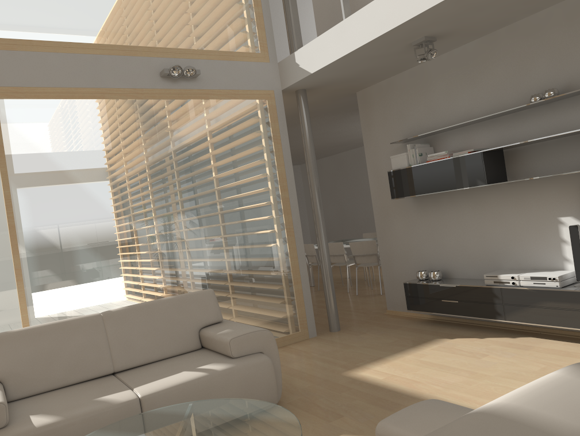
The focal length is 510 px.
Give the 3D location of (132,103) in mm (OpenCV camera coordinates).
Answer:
(-1445, -1049, 4670)

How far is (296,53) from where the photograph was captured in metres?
5.24

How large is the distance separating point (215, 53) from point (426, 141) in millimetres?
2363

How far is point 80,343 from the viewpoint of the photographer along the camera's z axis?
11.4 feet

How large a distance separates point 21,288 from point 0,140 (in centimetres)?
119

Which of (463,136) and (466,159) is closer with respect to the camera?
(466,159)

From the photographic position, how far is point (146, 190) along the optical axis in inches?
184

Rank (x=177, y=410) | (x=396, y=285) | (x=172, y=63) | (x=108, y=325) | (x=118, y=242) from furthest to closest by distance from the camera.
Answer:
(x=396, y=285) → (x=172, y=63) → (x=118, y=242) → (x=108, y=325) → (x=177, y=410)

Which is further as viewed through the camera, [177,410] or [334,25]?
[334,25]

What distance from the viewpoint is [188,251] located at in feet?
15.9

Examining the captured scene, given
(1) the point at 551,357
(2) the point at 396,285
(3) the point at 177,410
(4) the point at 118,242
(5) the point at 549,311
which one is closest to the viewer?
(3) the point at 177,410

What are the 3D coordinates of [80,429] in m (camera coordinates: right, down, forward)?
(-1.15, 1.16, 2.80)

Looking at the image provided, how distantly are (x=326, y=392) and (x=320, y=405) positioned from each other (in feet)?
0.83

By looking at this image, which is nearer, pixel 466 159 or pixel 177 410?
pixel 177 410

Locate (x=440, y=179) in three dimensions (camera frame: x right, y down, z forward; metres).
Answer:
(1.44, -0.36, 4.89)

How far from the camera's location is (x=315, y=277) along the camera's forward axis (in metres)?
10.6

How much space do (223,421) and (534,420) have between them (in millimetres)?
1769

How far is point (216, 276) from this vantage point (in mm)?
4986

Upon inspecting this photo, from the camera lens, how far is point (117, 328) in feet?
11.9

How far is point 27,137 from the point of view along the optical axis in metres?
4.19

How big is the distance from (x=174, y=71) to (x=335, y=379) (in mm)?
3128

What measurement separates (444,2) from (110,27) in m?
2.91

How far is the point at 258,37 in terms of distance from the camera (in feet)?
17.8
